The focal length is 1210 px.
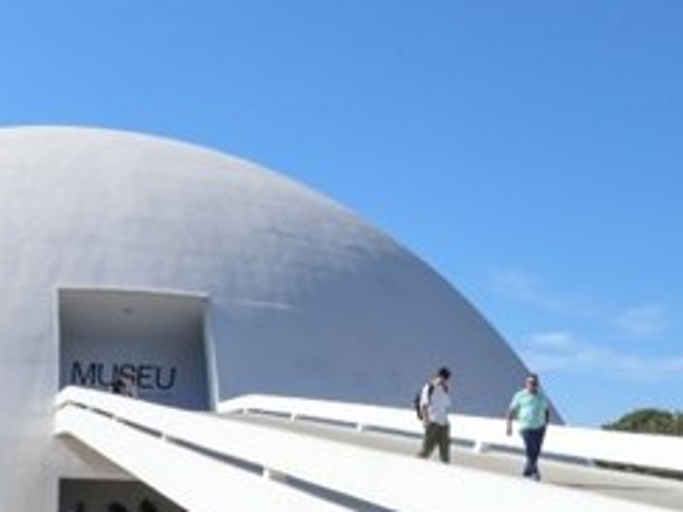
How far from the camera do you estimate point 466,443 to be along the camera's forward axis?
2129cm

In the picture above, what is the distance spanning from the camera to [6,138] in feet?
121

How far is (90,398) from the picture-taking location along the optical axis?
84.6ft

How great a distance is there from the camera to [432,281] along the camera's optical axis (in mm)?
37182

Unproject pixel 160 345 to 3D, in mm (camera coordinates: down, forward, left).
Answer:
(2399, 32192, 4801)

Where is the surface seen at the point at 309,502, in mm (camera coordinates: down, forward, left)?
(2410, 11747, 316)

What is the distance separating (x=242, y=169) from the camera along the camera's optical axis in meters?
38.4

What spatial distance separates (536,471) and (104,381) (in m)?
19.4

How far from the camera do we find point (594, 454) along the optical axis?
1585 cm

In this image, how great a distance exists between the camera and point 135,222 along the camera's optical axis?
3270 cm

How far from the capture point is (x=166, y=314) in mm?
31483

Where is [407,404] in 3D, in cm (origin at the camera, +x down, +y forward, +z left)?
(387, 3140, -170)

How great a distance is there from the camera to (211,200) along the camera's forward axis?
114 feet
